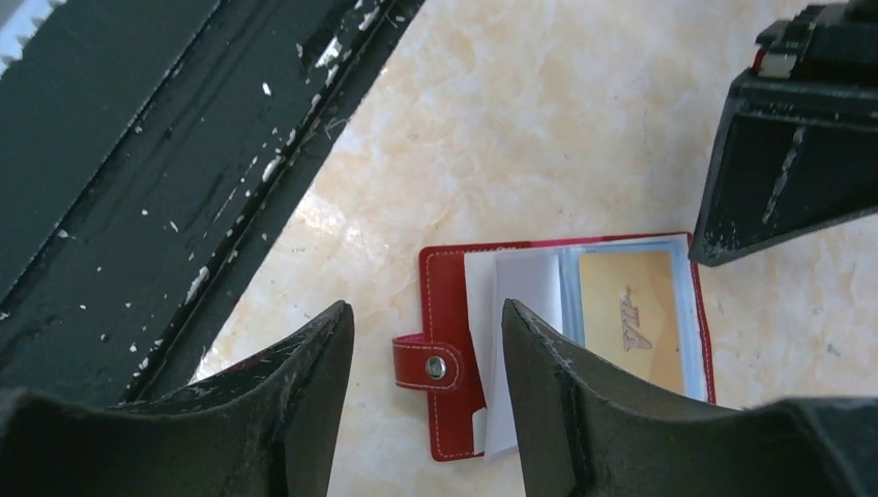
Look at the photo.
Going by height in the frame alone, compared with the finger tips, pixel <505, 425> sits lower.
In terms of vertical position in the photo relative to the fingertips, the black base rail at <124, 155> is further up.
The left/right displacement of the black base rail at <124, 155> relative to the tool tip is 0.138 m to the left.
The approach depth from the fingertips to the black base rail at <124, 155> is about 0.082 m.
